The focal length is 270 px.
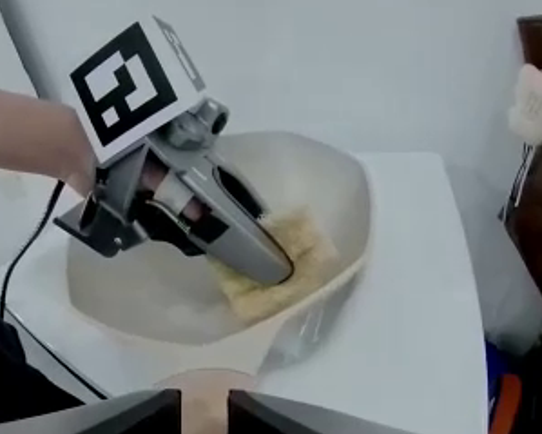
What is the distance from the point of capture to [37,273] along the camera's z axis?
1.117 feet

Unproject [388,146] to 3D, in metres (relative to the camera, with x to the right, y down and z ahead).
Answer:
(0.176, -0.106, 0.410)

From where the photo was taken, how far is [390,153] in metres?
0.404

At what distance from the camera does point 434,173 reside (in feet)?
1.090

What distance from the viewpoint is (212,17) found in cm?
39.9

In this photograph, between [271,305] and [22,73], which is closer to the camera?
[271,305]

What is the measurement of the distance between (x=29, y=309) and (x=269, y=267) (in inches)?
13.37

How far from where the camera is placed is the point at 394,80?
365mm

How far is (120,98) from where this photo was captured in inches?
5.08

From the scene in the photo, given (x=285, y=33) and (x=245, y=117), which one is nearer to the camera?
(x=285, y=33)

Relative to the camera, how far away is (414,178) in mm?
333

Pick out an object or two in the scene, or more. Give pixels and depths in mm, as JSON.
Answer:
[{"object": "sponge", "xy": [289, 247], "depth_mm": 195}]

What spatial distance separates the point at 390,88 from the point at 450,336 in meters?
0.331

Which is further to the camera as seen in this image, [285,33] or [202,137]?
[285,33]

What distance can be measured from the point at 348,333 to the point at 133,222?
0.547 ft

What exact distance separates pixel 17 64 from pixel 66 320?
0.692 meters

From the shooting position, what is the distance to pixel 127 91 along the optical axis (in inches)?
5.06

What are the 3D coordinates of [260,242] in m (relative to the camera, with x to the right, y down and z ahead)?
(-0.007, 0.016, 0.177)
